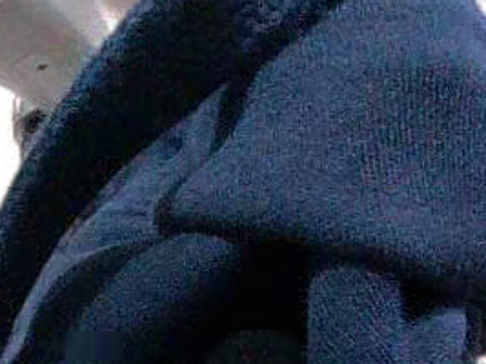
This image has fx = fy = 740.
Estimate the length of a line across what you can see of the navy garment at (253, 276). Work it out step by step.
Real span ≈ 5.2 cm
Endpoints: (15, 181), (465, 361)
Apparent span = √((465 - 15)² + (361 - 181)²) = 485 px
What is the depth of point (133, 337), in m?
0.084
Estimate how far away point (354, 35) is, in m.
0.074
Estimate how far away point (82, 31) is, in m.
0.423
